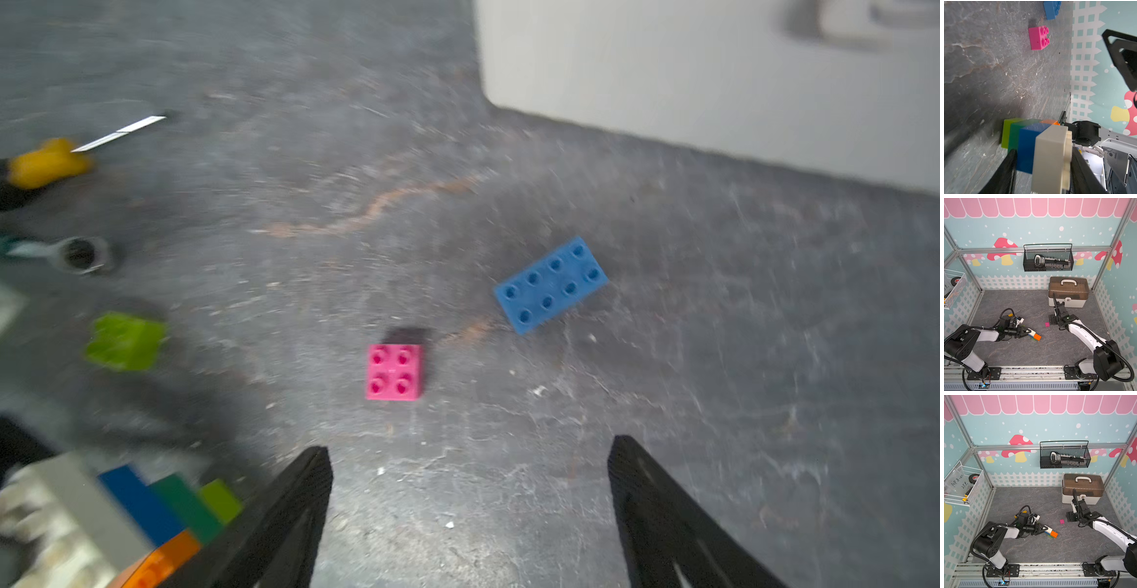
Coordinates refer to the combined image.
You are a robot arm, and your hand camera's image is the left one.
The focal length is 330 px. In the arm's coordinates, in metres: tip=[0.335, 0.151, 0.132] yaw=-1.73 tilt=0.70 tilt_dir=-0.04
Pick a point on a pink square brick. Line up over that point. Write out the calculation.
Pink square brick: pixel (394, 371)
Going straight down, the gripper lands at: (482, 414)
Error right in the picture ~ -0.053 m
Error up in the picture ~ 0.025 m
Picture right, in the arm's axes = (cos(yaw), sin(yaw)) = (cos(-1.73), sin(-1.73)) = (-0.159, -0.987)
Picture up, in the arm's axes = (-sin(yaw), cos(yaw)) = (0.987, -0.159)
Move = error right * picture right + error up * picture up = -0.053 * (-0.159, -0.987) + 0.025 * (0.987, -0.159) = (0.033, 0.048) m
Target = tip + move = (0.335, 0.151) + (0.033, 0.048) = (0.368, 0.199) m
Distance to move = sqrt(0.033**2 + 0.048**2) = 0.058 m
Lined up to begin with (within 0.02 m)? 0.058 >= 0.02, so no
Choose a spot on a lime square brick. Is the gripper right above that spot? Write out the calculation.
Lime square brick: pixel (125, 339)
Going straight down, the gripper lands at: (482, 414)
Error right in the picture ~ -0.245 m
Error up in the picture ~ 0.043 m
Picture right, in the arm's axes = (cos(yaw), sin(yaw)) = (cos(-1.73), sin(-1.73)) = (-0.159, -0.987)
Picture up, in the arm's axes = (-sin(yaw), cos(yaw)) = (0.987, -0.159)
Move = error right * picture right + error up * picture up = -0.245 * (-0.159, -0.987) + 0.043 * (0.987, -0.159) = (0.081, 0.235) m
Target = tip + move = (0.335, 0.151) + (0.081, 0.235) = (0.416, 0.386) m
Distance to move = sqrt(0.081**2 + 0.235**2) = 0.249 m
Lined up (within 0.02 m)? 0.249 >= 0.02, so no
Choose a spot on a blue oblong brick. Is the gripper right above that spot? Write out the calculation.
Blue oblong brick: pixel (551, 284)
Going straight down, the gripper lands at: (482, 414)
Error right in the picture ~ 0.045 m
Error up in the picture ~ 0.074 m
Picture right, in the arm's axes = (cos(yaw), sin(yaw)) = (cos(-1.73), sin(-1.73)) = (-0.159, -0.987)
Picture up, in the arm's axes = (-sin(yaw), cos(yaw)) = (0.987, -0.159)
Move = error right * picture right + error up * picture up = 0.045 * (-0.159, -0.987) + 0.074 * (0.987, -0.159) = (0.066, -0.056) m
Target = tip + move = (0.335, 0.151) + (0.066, -0.056) = (0.401, 0.095) m
Distance to move = sqrt(0.066**2 + (-0.056)**2) = 0.087 m
Lined up (within 0.02 m)? 0.087 >= 0.02, so no
